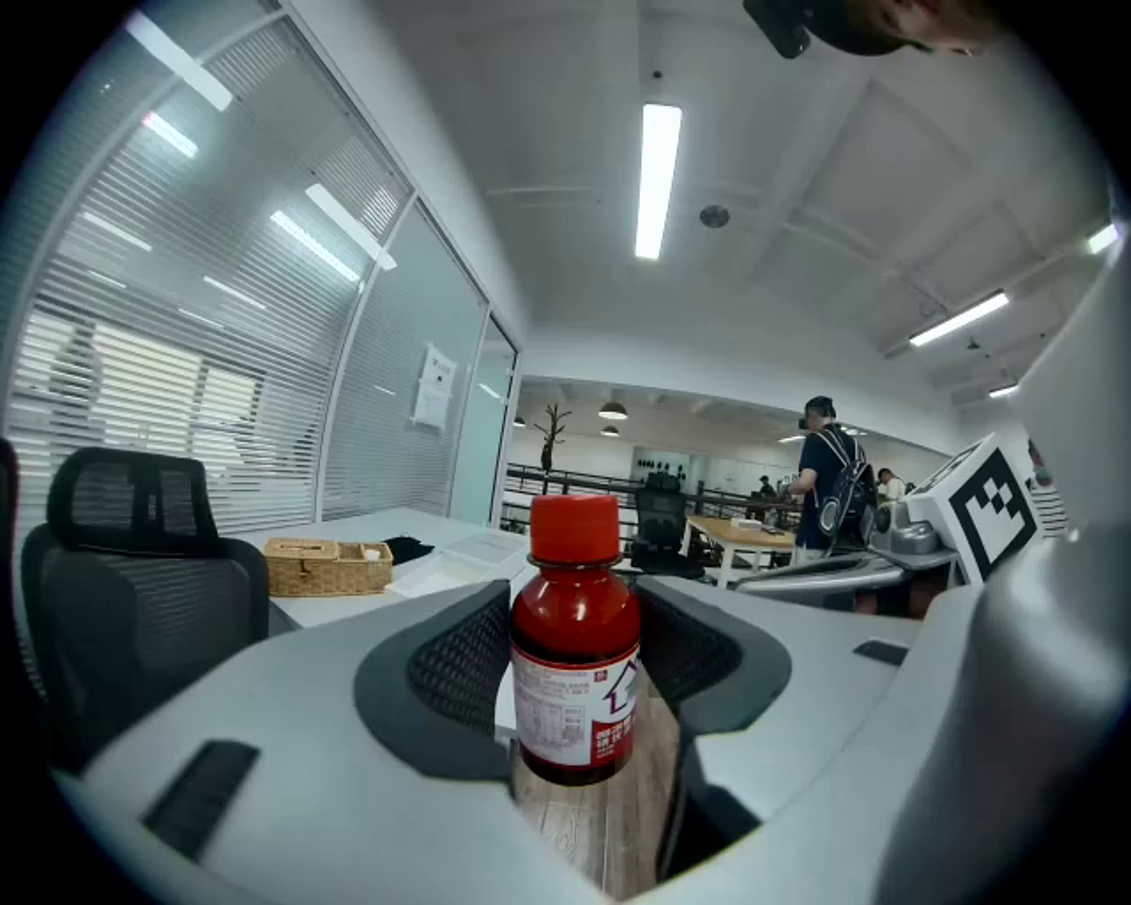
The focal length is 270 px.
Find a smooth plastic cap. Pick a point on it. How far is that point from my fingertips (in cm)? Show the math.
Where the fingertips would meet: pixel (584, 575), depth ≈ 11.0 cm
Smooth plastic cap: pixel (576, 527), depth ≈ 7.7 cm
Forward = object depth - fingertip depth = 7.7 - 11.0 = -3.3 cm
Right of the fingertips ≈ -0.5 cm
Down from the fingertips ≈ -3.1 cm
Straight-line distance = √(forward² + right² + down²) = √((-3.3)² + (-0.5)² + (-3.1)²) = 4.6 cm
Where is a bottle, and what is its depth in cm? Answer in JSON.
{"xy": [576, 647], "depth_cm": 7.0}
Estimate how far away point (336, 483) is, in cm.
91.6
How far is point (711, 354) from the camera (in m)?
2.767
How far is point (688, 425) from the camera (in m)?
4.626
